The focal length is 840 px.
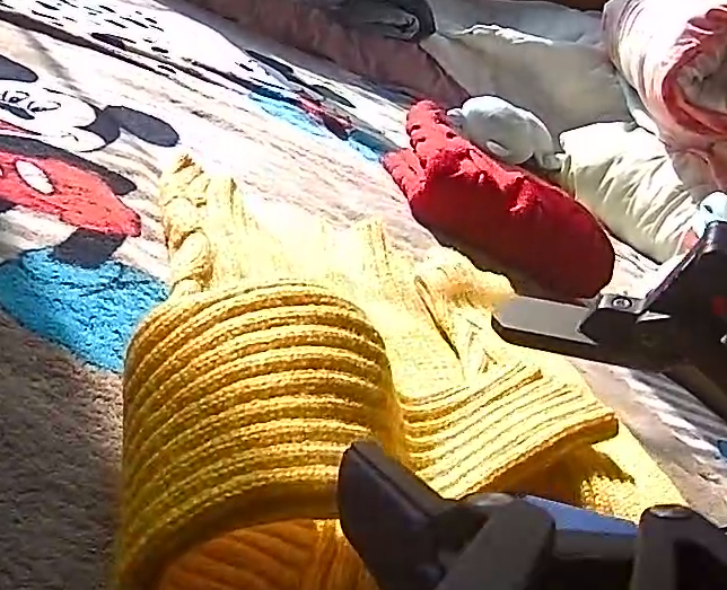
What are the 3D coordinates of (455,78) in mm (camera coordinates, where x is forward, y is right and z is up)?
(1485, 175, 384)

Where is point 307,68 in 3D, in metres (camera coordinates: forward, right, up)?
(1.179, -0.073, 0.323)

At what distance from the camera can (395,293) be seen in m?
0.450

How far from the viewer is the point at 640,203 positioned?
120.0 centimetres

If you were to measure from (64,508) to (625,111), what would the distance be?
141.7 cm

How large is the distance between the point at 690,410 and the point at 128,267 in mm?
467

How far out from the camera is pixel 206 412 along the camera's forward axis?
18.5 centimetres

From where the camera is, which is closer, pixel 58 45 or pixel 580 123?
pixel 58 45

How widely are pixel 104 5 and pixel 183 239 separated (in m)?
0.658

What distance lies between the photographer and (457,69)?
148.8 centimetres

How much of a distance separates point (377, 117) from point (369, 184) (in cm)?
38.5

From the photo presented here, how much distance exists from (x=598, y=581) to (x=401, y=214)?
57.1cm

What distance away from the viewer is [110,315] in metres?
0.302

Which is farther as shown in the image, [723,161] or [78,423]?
[723,161]

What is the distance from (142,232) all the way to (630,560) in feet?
1.079

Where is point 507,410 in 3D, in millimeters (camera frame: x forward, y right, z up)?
(315, 55, -43)

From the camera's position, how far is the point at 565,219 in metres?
0.700

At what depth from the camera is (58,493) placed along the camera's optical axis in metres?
0.211

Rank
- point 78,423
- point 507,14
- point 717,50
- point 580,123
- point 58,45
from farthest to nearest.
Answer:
point 507,14 > point 580,123 > point 717,50 > point 58,45 > point 78,423

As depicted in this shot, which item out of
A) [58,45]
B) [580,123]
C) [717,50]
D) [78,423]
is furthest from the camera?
[580,123]

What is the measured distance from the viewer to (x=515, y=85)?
1480 millimetres

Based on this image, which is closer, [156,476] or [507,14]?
[156,476]

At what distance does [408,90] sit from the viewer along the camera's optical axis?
142.7 centimetres
